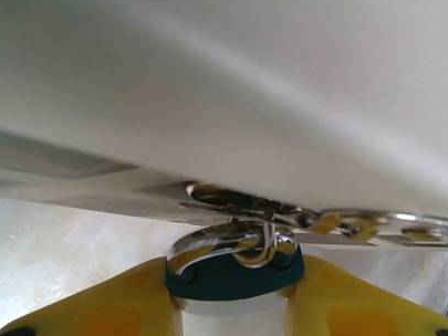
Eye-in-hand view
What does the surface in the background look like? Pale and mottled
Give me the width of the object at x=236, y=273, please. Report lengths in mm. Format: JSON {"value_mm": 16}
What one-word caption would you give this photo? Chain
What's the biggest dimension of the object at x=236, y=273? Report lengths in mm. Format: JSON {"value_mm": 26}
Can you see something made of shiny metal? Yes, there are shiny metal links in view.
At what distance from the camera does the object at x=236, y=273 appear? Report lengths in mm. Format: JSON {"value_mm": 79}
